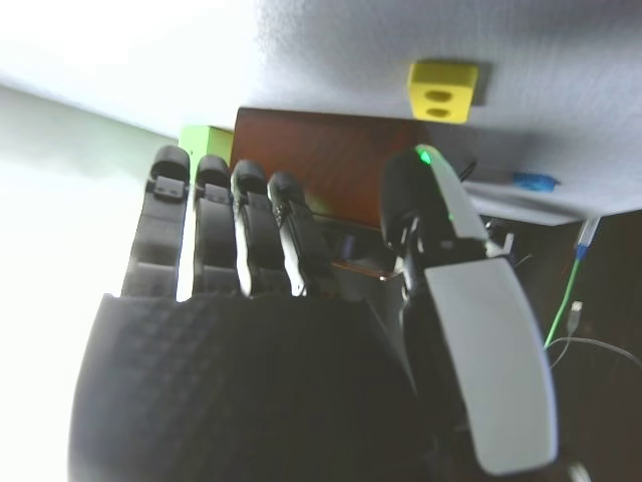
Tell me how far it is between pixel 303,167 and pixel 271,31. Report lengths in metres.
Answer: My estimate is 0.090 meters.
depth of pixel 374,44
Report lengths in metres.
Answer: Its depth is about 0.108 meters.
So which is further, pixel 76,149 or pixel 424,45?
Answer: Pixel 76,149, I'd say.
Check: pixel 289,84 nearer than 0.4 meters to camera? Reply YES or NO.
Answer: YES
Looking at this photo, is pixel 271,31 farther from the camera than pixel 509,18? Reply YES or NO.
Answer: YES
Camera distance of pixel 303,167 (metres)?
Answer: It's roughly 0.198 meters from the lens.
